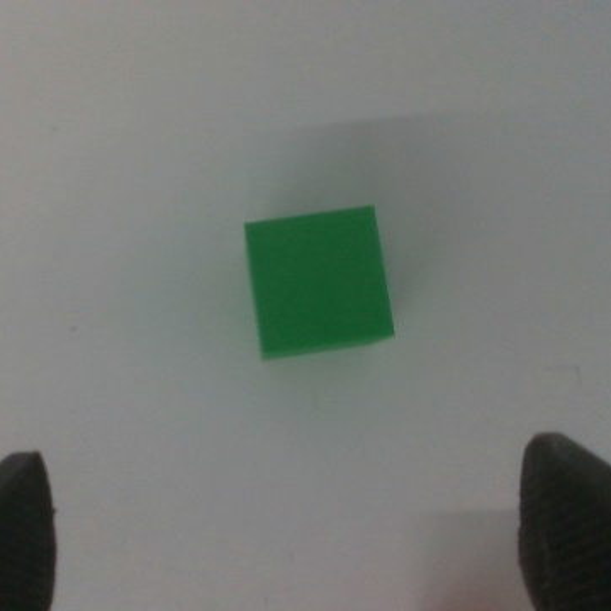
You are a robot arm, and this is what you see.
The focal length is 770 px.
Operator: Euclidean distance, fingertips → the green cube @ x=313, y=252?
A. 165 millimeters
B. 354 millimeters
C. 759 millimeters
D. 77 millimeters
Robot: A. 165 millimeters
